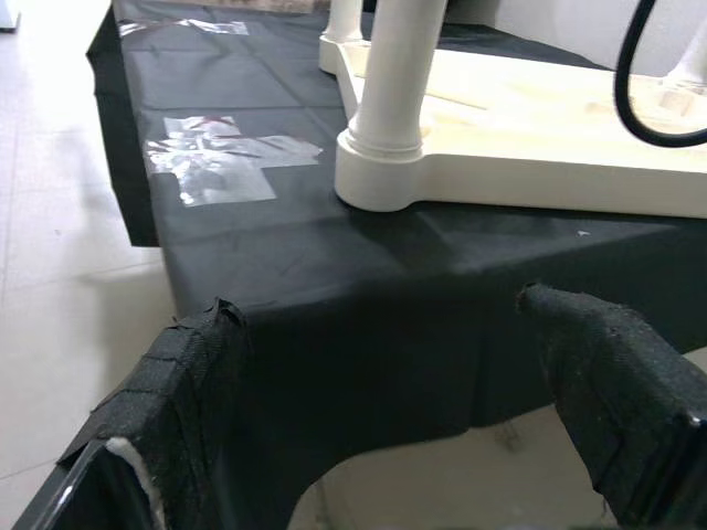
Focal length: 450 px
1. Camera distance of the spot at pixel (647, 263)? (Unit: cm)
27.7 cm
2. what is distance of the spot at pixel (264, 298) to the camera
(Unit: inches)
7.8 in
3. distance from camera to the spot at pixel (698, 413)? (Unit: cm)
5.8 cm
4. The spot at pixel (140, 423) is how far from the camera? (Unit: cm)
6.1 cm
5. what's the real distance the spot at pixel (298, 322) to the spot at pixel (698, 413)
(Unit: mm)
154 mm
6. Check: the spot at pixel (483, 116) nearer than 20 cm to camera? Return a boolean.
false
